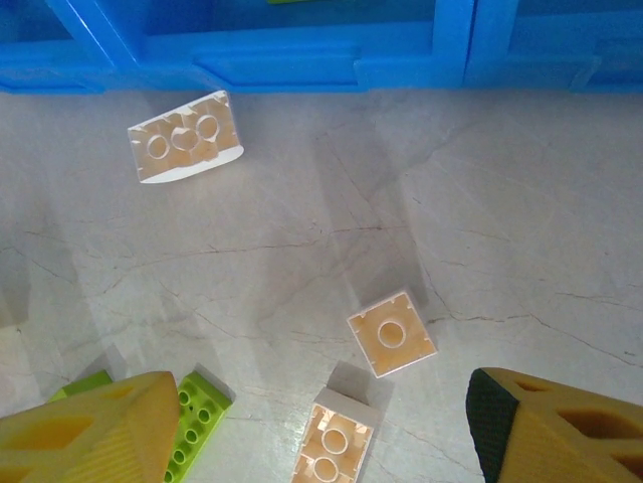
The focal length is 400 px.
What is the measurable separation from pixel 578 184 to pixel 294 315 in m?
0.153

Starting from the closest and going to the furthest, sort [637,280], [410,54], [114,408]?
[114,408], [410,54], [637,280]

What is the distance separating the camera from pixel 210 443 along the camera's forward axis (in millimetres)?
239

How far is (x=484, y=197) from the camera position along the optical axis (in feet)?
0.623

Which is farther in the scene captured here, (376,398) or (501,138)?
(376,398)

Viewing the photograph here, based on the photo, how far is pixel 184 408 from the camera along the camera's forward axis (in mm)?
231

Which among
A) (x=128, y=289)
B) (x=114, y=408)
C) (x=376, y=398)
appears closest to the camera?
(x=114, y=408)

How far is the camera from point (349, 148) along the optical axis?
0.208 meters

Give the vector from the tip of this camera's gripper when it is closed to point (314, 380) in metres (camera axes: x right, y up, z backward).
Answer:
(-0.003, -0.041, -0.125)

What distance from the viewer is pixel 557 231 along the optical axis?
18.1cm

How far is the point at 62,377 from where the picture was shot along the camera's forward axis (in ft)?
0.891

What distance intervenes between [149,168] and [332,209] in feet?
0.341

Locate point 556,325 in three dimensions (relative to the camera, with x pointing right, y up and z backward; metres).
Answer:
(0.112, -0.039, -0.183)

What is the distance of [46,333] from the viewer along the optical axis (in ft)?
0.902

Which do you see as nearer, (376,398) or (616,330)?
(616,330)

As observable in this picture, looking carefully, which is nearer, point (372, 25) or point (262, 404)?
point (372, 25)

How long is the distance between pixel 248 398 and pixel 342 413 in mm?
66

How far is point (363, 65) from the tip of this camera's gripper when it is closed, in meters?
0.121

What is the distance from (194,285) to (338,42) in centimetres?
15.8

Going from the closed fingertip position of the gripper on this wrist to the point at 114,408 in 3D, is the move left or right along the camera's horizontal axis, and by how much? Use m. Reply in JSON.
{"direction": "left", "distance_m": 0.039}

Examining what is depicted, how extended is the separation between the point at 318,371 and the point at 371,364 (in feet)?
0.139

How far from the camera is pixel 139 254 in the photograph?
0.819 feet

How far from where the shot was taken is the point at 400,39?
144 millimetres

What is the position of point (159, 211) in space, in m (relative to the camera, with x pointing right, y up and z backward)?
(-0.098, 0.019, -0.244)

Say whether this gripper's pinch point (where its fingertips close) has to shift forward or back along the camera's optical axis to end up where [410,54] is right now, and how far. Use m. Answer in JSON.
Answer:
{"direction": "forward", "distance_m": 0.051}

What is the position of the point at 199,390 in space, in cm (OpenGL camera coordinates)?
(-6.8, -8.6, -22.9)
